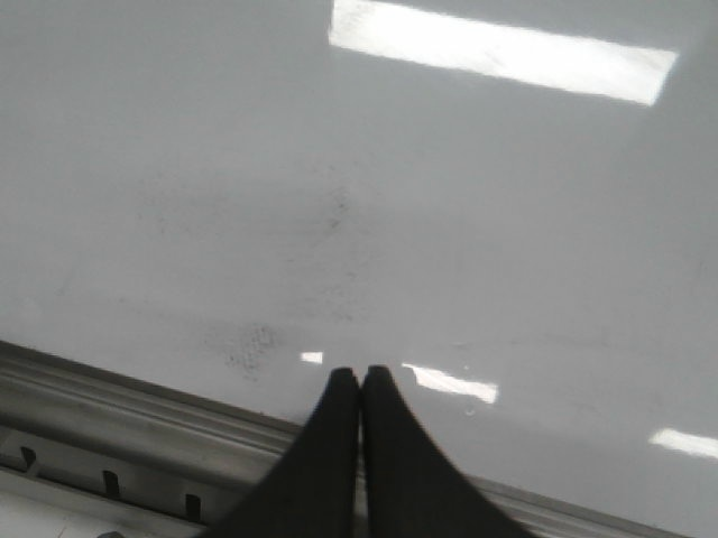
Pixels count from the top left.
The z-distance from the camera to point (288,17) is 162 mm.
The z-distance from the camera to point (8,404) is 153 mm.
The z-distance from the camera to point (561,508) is 154 mm.
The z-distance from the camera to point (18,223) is 160 mm.
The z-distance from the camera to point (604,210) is 158 mm.
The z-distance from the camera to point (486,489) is 155 mm.
